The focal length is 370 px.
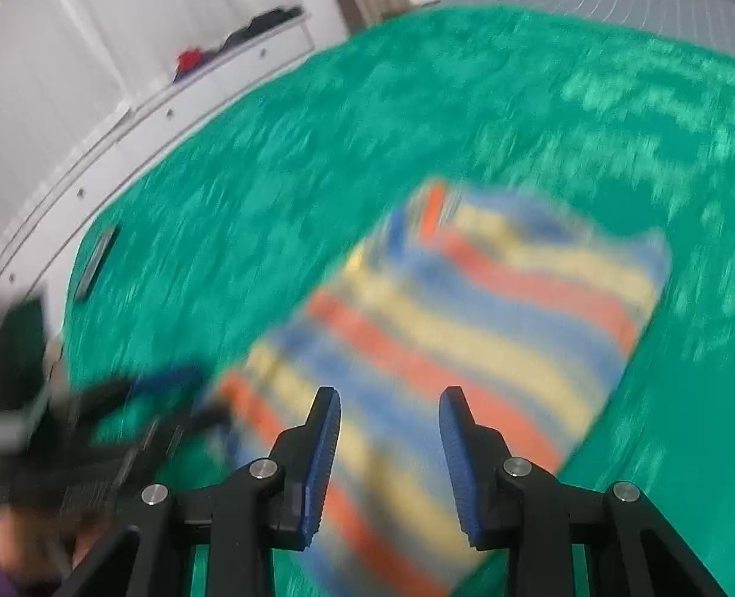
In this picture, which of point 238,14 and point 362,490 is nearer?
point 362,490

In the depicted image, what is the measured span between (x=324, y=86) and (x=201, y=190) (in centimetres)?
29.5

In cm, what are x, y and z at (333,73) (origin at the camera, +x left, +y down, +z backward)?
(7.0, -43.7, -62.0)

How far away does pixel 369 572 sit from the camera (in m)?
0.14

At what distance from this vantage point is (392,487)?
15.9 centimetres

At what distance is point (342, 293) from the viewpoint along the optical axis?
0.25 metres

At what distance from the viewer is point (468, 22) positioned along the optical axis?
65.1 centimetres

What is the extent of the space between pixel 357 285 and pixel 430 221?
0.07 m

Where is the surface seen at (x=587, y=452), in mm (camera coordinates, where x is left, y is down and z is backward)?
(-105, 74, -143)

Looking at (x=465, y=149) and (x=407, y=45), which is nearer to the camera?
(x=465, y=149)

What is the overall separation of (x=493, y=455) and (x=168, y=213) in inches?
20.74

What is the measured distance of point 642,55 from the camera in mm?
376

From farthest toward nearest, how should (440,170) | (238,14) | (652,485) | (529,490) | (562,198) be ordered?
1. (238,14)
2. (440,170)
3. (562,198)
4. (652,485)
5. (529,490)

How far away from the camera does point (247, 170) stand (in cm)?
45.0

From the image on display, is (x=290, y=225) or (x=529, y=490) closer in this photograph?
(x=529, y=490)

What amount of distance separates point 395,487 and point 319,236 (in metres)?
0.21

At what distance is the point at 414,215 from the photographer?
26.8 centimetres

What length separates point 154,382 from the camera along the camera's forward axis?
7.70 inches

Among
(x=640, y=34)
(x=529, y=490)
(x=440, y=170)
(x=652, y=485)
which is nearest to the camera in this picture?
(x=529, y=490)

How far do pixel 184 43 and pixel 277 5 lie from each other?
0.64 meters

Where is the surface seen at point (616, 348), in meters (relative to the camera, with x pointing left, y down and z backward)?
(-0.130, 0.026, -0.161)

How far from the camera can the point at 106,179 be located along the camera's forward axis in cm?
139.6

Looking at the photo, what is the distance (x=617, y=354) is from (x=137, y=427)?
1.130 feet
